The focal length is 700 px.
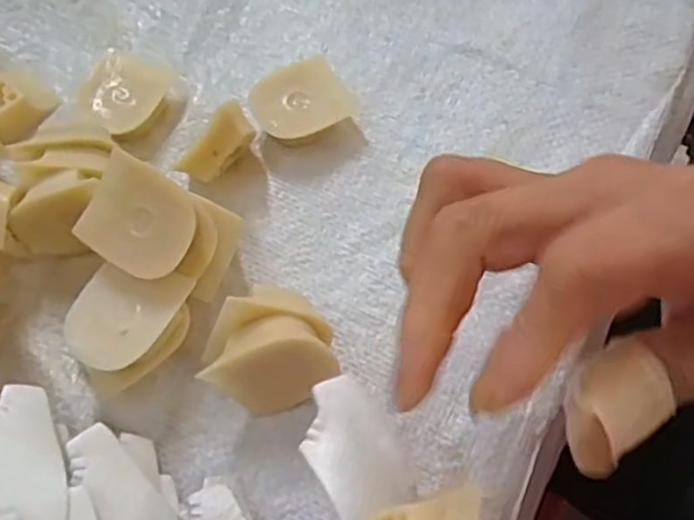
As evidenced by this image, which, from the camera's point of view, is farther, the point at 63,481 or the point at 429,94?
the point at 429,94

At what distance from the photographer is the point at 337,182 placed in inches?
12.99

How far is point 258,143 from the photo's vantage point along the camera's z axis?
335 millimetres

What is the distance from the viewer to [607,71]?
34.4 centimetres

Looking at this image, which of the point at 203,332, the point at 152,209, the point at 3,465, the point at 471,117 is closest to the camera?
the point at 3,465

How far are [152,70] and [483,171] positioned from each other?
0.737 ft

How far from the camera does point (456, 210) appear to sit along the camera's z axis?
174mm

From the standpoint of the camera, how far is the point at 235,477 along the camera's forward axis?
0.276 m

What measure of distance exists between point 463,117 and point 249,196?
0.110m

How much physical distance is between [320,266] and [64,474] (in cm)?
13.2

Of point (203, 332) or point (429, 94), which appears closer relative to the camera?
point (203, 332)

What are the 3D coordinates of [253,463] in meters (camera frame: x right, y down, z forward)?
(-0.037, 0.080, 0.277)

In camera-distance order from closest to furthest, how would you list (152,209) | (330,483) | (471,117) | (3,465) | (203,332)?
(330,483)
(3,465)
(152,209)
(203,332)
(471,117)

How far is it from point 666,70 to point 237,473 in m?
0.278

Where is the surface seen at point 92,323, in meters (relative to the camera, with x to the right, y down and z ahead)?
(-0.097, 0.024, 0.268)

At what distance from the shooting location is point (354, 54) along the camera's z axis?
35.7 centimetres

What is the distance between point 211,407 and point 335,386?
8.0cm

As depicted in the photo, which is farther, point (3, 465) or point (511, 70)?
point (511, 70)

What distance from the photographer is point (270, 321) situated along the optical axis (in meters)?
0.263

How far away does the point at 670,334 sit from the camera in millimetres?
167

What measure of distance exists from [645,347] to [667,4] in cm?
26.2

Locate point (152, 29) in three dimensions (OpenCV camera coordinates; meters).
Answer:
(-0.103, -0.122, 0.370)

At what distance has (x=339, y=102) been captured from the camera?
1.114 feet
